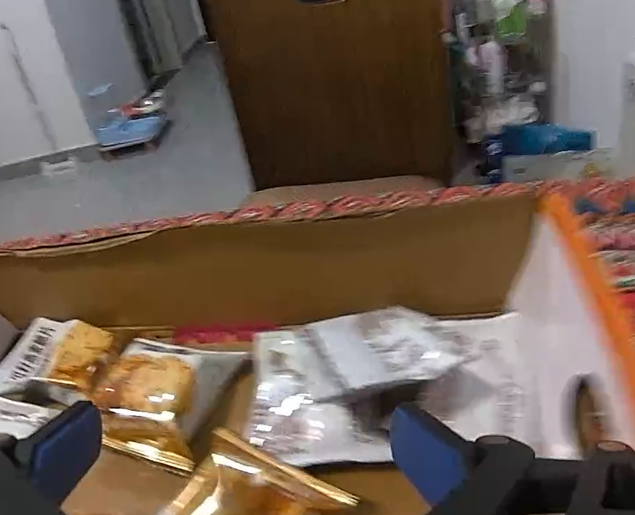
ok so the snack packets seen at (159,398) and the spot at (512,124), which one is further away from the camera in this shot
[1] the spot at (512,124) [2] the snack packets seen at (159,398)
[1] the spot at (512,124)
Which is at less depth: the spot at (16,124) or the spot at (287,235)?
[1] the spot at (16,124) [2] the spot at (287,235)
[2] the spot at (287,235)
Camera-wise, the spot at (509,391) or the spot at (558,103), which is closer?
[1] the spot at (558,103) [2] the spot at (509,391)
[2] the spot at (509,391)
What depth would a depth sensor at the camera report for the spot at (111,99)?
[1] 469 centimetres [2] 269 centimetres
[2] 269 centimetres
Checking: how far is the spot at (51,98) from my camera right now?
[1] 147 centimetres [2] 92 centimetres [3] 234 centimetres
[3] 234 centimetres
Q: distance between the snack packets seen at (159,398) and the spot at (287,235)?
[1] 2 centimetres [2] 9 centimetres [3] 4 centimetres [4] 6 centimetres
[2] 9 centimetres
